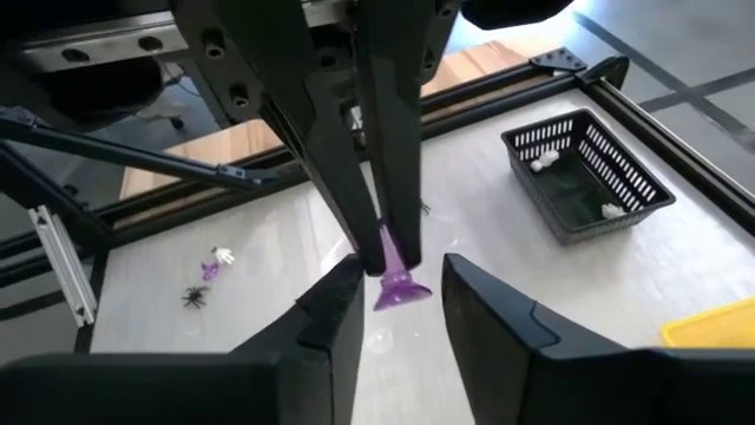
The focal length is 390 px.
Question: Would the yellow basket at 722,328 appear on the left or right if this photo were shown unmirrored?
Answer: Right

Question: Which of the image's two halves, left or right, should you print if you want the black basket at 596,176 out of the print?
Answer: Left

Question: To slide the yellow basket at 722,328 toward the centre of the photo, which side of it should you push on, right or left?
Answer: Right

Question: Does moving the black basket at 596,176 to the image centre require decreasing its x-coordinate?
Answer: Yes

